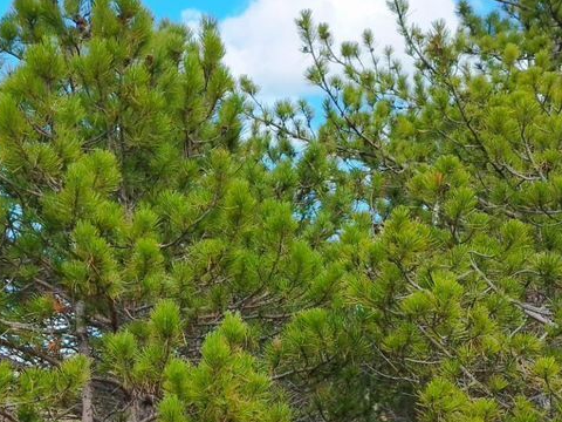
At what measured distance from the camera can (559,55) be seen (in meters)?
8.39

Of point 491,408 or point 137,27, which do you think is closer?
point 491,408

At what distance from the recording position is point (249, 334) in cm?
497

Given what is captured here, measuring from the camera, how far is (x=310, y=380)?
573 centimetres

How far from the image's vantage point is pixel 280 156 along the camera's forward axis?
8359 millimetres

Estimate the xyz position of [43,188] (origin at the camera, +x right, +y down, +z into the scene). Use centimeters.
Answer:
(-139, -13, 508)

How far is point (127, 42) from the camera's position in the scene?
533 cm

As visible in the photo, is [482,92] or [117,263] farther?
[482,92]

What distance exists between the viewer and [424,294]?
4610 mm

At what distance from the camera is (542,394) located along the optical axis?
5327mm

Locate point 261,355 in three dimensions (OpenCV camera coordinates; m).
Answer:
(-0.13, 0.93, 5.48)

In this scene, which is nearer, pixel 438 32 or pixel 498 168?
pixel 498 168

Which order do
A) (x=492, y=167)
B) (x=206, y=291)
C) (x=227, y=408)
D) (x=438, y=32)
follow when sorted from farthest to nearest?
(x=438, y=32)
(x=492, y=167)
(x=206, y=291)
(x=227, y=408)

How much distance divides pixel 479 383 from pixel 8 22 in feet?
12.5

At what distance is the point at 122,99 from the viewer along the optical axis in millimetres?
5275

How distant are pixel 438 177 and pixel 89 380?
8.14 ft

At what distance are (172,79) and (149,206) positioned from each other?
0.82m

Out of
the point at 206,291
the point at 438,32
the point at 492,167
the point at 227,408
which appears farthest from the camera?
the point at 438,32

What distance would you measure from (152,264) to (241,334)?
0.69 metres

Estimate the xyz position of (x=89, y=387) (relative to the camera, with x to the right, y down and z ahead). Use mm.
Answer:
(-1218, 1118, 5370)

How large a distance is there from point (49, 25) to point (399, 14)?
13.7ft

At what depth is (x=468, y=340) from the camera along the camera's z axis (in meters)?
4.88

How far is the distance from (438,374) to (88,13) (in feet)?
10.8
